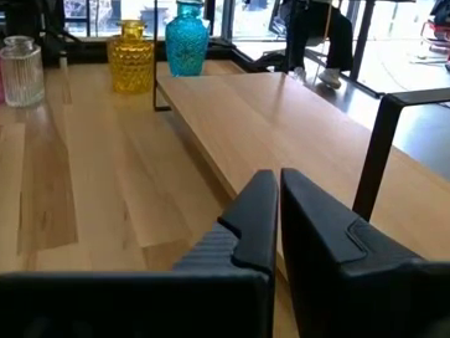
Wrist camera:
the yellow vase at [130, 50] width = 6.5 cm
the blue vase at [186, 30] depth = 63.5 cm
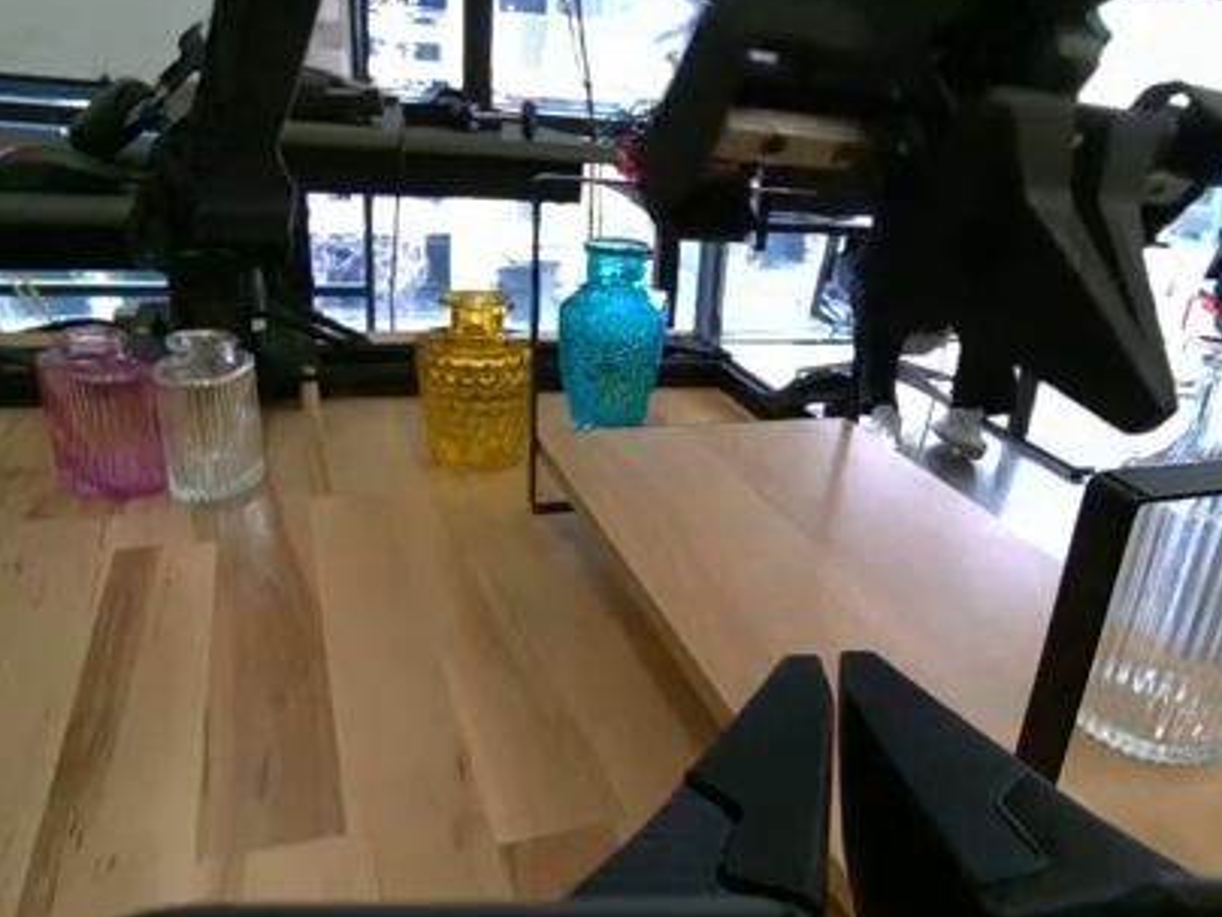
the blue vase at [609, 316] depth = 63.5 cm
